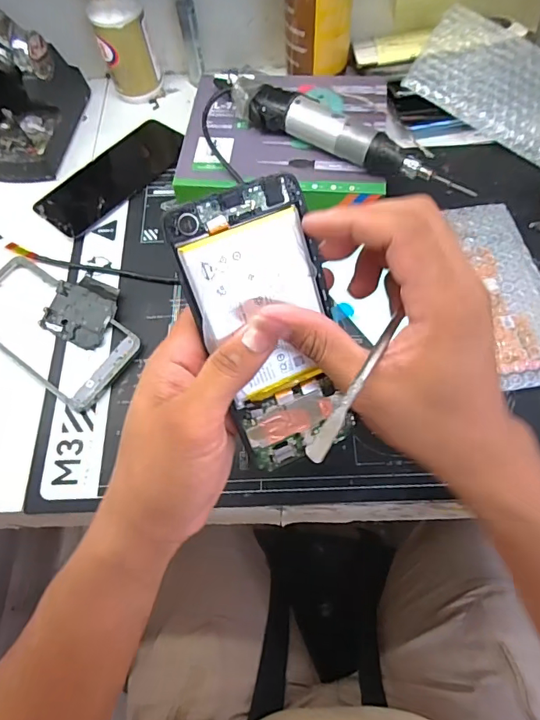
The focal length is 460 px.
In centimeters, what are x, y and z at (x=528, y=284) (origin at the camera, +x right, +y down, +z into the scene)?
(21.1, -6.2, 37.3)

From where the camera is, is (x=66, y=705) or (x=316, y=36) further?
(x=316, y=36)

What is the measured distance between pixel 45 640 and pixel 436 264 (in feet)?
0.890

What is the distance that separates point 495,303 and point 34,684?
1.296 feet

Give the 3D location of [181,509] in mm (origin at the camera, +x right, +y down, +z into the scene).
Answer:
(-43, 73, 222)

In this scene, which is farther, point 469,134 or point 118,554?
point 469,134

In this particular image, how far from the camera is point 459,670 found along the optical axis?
0.434 meters

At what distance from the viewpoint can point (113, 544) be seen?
230 millimetres

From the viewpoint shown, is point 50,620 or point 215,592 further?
point 215,592

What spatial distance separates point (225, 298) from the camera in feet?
0.768

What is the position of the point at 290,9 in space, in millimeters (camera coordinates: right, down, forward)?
(19, -327, 427)

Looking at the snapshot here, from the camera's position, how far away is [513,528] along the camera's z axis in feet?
0.737

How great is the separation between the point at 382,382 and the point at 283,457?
94 mm

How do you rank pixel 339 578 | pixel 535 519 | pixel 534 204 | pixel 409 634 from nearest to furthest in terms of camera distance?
pixel 535 519 → pixel 534 204 → pixel 409 634 → pixel 339 578

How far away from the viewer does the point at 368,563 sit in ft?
2.012

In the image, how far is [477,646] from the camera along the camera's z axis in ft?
1.450

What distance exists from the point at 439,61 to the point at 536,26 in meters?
0.138

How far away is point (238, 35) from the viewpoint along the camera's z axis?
0.516 metres

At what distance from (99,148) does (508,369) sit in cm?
45.2

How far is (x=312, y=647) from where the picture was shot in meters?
0.541

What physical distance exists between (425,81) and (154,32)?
284 mm

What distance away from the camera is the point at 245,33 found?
51.6 cm

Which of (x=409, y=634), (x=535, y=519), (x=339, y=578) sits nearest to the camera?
(x=535, y=519)
